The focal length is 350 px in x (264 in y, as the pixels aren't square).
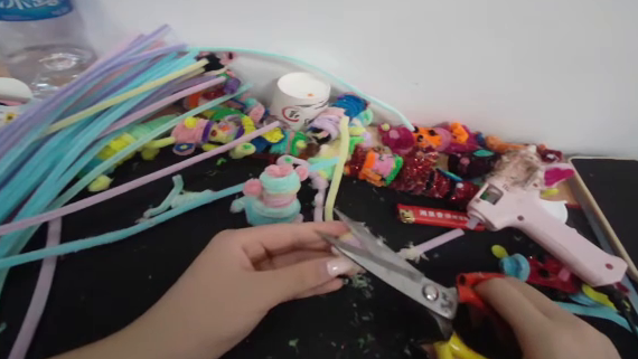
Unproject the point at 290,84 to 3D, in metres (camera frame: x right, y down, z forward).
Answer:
(-0.028, -0.115, 0.315)

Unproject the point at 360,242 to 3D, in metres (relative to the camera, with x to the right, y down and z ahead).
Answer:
(0.027, 0.049, 0.251)

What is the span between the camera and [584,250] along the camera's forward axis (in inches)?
11.20

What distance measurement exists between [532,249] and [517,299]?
4.19 inches

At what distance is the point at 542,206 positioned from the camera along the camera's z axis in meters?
0.303

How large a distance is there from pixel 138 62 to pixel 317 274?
0.271 metres

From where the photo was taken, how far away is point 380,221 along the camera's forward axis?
0.334 meters

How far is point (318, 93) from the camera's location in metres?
0.318

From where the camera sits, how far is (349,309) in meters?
0.289

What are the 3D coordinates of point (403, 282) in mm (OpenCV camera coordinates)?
(52, 78, 247)

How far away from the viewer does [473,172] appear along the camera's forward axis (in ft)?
1.141

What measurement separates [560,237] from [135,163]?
35.2 cm

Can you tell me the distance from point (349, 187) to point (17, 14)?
32.3cm

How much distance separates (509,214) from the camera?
0.302 meters

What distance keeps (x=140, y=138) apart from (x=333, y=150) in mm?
164

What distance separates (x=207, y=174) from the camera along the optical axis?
1.104 ft

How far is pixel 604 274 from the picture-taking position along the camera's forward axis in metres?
0.278
